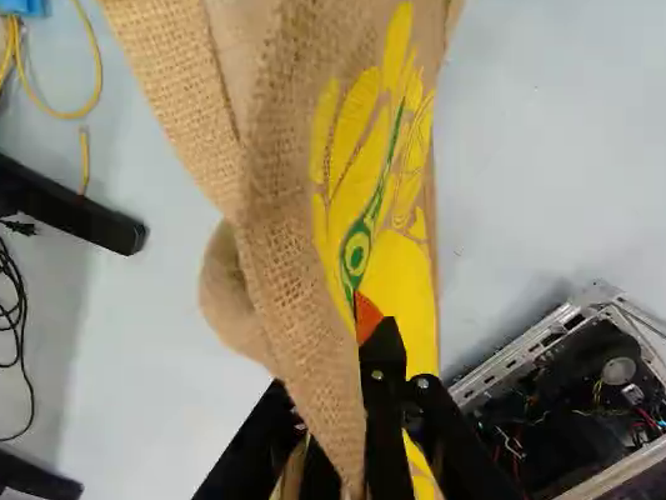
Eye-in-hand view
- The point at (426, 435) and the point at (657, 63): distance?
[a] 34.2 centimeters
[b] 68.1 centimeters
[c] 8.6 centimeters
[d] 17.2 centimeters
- [b] 68.1 centimeters
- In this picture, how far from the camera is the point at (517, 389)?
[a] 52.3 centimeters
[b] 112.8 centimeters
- [a] 52.3 centimeters
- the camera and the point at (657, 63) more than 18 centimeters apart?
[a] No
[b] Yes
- [b] Yes
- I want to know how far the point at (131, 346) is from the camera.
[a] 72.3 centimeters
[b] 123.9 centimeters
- [a] 72.3 centimeters
